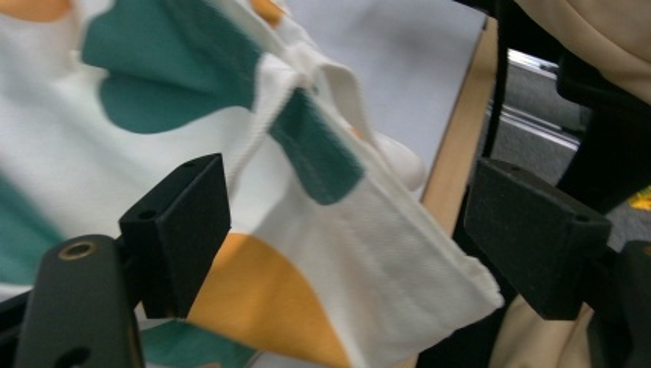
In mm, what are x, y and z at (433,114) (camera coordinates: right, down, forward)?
(96, -62, 295)

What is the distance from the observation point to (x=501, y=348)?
257 millimetres

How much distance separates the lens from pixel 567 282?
7.6 cm

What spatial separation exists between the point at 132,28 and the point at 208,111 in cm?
7.1

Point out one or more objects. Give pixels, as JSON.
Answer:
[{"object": "bag", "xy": [369, 253]}]

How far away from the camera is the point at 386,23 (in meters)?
0.359

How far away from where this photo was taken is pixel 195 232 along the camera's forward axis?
0.085 m

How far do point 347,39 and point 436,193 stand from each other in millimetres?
183

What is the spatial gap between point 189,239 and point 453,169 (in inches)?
9.43

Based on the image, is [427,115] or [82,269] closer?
[82,269]

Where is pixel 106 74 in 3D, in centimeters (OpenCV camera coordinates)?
(-15.2, -7.7, 23.0)

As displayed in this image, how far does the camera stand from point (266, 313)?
0.146m

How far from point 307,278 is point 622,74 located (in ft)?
1.036

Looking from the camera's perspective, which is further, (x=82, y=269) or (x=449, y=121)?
(x=449, y=121)

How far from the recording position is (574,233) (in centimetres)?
7.2

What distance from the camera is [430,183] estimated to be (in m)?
0.260

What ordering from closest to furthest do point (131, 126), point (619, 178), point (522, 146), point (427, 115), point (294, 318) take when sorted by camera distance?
point (294, 318), point (131, 126), point (427, 115), point (619, 178), point (522, 146)

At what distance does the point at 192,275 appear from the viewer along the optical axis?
83 millimetres
